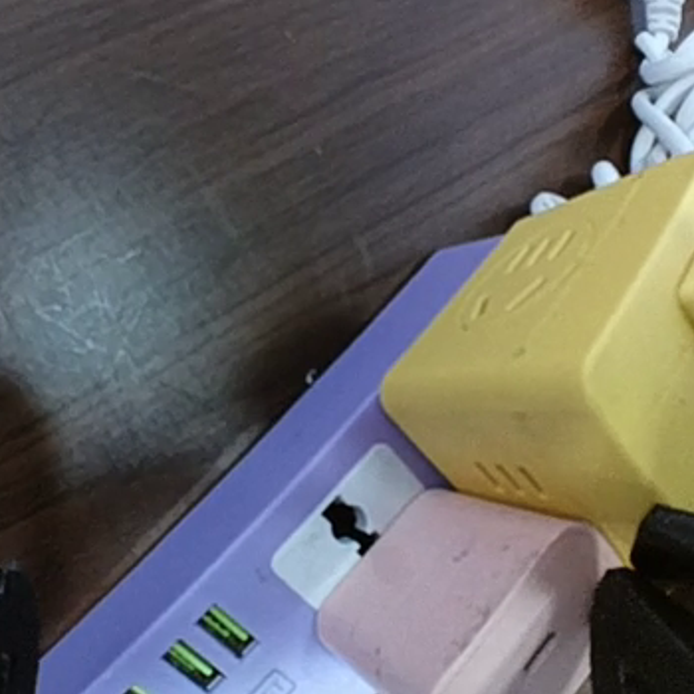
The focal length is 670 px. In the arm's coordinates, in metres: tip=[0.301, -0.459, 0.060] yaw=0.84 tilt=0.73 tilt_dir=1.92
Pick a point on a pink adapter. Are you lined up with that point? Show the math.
Pink adapter: pixel (459, 617)
Where the gripper would land, going straight down: (259, 577)
Gap right in the image ≈ 0.020 m
Gap up in the image ≈ -0.002 m
Image right, in the arm's axes = (cos(yaw), sin(yaw)) = (cos(0.84), sin(0.84)) = (0.667, 0.745)
Image up, in the arm's axes = (-sin(yaw), cos(yaw)) = (-0.745, 0.667)
Move = gap right × image right + gap up × image up = 0.020 × (0.667, 0.745) + (-0.002) × (-0.745, 0.667) = (0.015, 0.014) m
New position = tip + move = (0.301, -0.459) + (0.015, 0.014) = (0.316, -0.445) m
Length of the move = √(0.015² + 0.014²) = 0.021 m
Lined up (within 0.02 m)? 0.021 ≥ 0.02, so no
